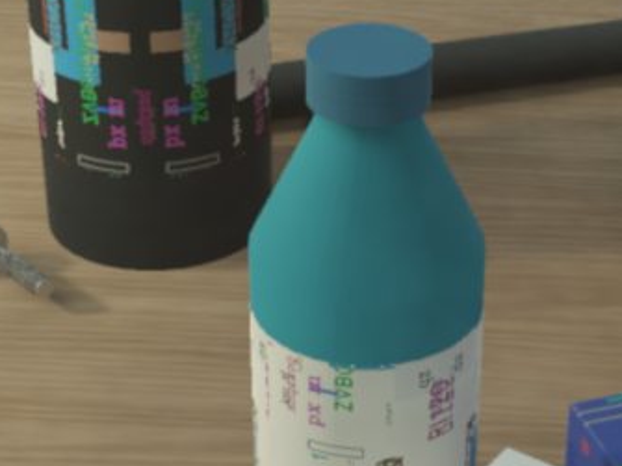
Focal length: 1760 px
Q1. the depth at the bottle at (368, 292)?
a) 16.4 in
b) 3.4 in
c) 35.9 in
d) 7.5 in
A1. a)

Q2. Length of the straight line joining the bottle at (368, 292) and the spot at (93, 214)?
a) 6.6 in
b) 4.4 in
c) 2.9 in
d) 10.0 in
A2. d)

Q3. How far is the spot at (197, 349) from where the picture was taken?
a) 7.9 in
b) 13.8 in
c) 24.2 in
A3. c)

